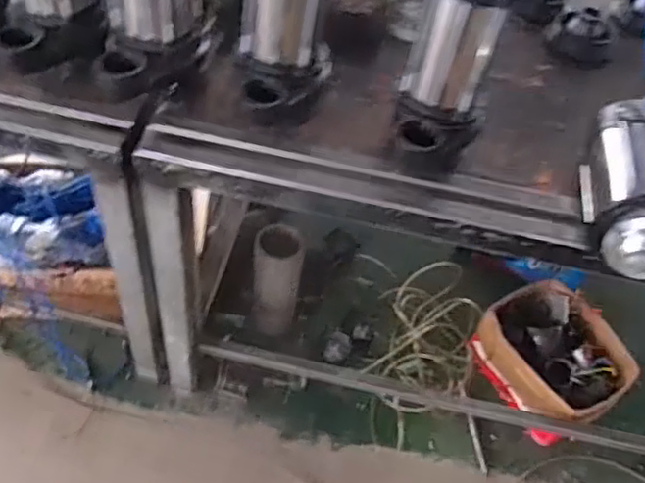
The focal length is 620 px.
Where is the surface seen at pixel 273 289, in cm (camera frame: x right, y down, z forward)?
(-12.3, 12.0, 151.1)

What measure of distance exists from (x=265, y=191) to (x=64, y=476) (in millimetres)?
906

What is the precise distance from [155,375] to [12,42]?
0.885 m

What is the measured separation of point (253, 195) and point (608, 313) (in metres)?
1.562

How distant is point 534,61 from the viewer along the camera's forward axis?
1.296m

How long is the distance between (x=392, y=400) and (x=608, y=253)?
2.639 feet

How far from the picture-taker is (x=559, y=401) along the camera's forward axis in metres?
1.483

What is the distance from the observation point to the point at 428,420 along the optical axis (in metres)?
1.583

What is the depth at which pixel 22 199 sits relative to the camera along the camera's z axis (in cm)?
158.8

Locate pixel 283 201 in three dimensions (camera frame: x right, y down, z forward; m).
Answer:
(-0.067, -0.064, 1.033)

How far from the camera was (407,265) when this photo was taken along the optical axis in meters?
1.878

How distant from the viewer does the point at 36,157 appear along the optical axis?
1711 millimetres

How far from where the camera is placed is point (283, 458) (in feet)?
5.021

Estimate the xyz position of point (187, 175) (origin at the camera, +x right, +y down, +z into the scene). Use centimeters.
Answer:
(-22.2, -10.5, 101.3)

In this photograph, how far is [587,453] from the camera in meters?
1.587

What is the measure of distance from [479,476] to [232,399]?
2.151 feet

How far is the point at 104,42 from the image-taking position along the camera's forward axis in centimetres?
108.5
